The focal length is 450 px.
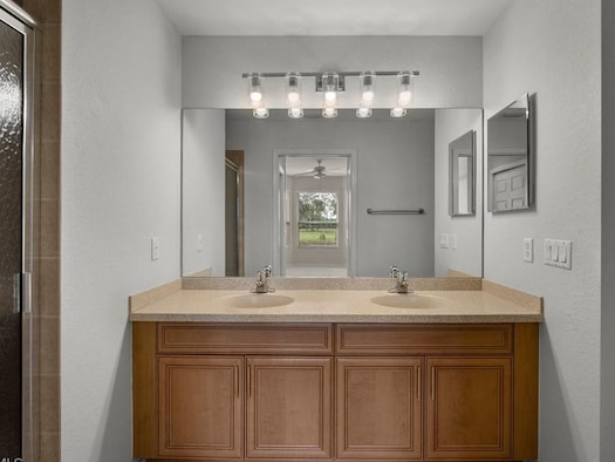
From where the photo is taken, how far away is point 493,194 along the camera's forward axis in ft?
8.09

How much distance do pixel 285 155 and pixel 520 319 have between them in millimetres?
1587

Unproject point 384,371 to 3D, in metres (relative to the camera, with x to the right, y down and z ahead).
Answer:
(0.36, 0.65, 2.09)

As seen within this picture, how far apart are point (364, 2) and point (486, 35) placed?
0.81 m

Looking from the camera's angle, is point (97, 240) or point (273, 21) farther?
point (273, 21)

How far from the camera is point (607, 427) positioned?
1533 mm

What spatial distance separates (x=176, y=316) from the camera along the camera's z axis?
6.79 ft

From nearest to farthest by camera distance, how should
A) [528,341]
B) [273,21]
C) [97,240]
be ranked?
[97,240] < [528,341] < [273,21]

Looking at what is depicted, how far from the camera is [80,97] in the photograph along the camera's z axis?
1.63m

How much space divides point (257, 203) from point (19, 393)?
1603 millimetres

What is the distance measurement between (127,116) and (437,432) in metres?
1.98

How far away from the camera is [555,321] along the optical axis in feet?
6.09

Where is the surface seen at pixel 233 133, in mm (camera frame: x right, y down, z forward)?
(-451, -599, 2771)

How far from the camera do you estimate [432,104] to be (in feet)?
8.85

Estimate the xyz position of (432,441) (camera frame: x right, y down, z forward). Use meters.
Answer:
(0.58, 0.97, 2.08)

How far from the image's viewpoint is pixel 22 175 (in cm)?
150

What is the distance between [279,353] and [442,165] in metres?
1.50

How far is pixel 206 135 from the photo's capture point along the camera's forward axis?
2755 mm

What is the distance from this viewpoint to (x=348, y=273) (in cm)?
275

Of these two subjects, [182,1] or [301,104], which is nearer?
[182,1]

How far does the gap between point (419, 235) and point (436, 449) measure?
120 centimetres

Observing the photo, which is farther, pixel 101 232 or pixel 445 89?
pixel 445 89

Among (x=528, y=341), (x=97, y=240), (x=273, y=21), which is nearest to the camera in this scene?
(x=97, y=240)
